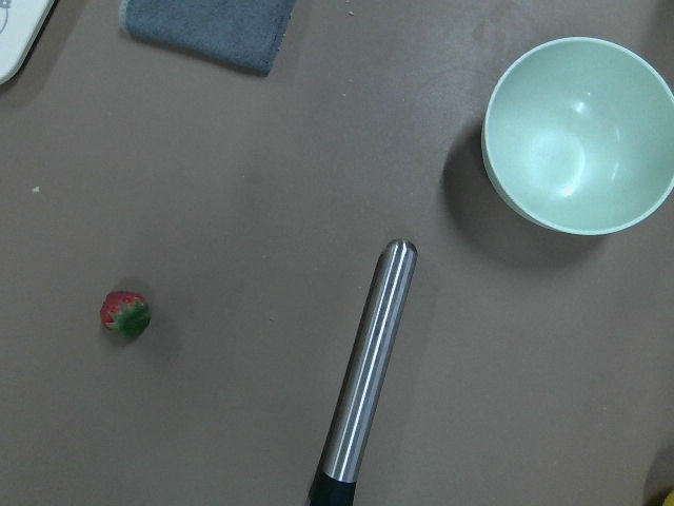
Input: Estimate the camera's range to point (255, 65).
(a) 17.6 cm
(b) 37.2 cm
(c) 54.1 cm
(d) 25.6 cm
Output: b
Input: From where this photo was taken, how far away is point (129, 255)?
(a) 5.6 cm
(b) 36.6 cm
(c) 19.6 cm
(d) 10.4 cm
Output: b
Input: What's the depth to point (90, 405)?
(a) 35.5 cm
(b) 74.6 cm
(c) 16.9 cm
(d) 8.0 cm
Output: a
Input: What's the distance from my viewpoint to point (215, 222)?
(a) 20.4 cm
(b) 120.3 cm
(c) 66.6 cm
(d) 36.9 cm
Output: d
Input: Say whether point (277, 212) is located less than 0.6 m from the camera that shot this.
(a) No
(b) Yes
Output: b
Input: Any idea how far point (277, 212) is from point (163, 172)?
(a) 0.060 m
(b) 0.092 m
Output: b
